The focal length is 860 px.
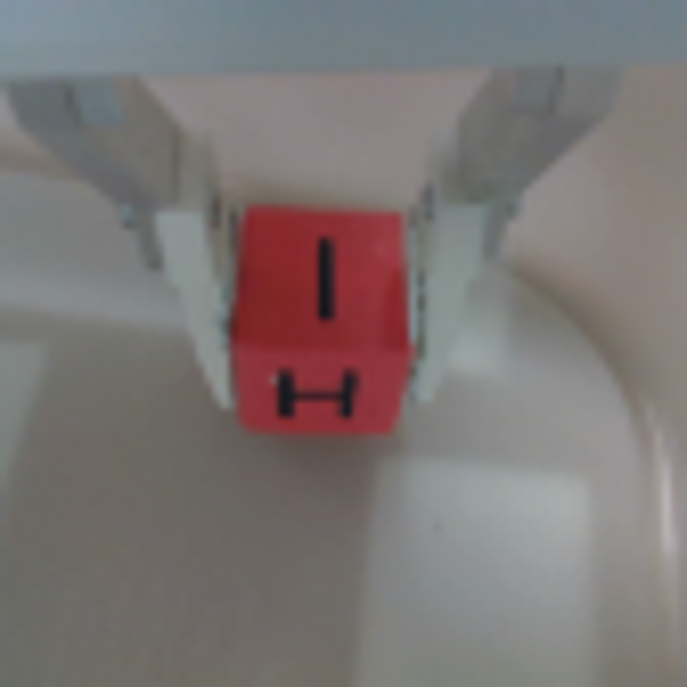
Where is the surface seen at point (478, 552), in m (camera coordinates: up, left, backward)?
(-0.047, -0.029, -0.194)

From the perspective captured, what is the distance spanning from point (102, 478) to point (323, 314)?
6.1 centimetres

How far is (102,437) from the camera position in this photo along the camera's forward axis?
0.195 metres

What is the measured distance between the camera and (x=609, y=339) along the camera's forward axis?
0.737ft

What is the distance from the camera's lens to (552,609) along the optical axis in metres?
0.191

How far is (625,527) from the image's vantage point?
0.665 ft

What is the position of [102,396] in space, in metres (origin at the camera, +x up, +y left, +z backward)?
(-0.012, 0.058, -0.200)

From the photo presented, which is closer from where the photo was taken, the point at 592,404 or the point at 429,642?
the point at 429,642

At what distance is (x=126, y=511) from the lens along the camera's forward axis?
7.40 inches

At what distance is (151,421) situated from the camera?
199mm

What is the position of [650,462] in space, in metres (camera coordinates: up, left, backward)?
(-0.029, -0.073, -0.212)

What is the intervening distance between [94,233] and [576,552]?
0.467 ft

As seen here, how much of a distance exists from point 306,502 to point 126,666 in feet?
0.163

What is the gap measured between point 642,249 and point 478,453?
0.065m

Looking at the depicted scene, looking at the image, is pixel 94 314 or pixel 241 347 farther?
pixel 94 314

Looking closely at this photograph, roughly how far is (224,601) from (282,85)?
11.9 centimetres

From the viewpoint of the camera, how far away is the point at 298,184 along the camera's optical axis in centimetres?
22.9

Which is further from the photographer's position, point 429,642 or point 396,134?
point 396,134

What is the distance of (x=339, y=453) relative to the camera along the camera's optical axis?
0.201m

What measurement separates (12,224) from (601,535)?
16.4 cm

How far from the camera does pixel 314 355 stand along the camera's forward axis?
18.2 cm
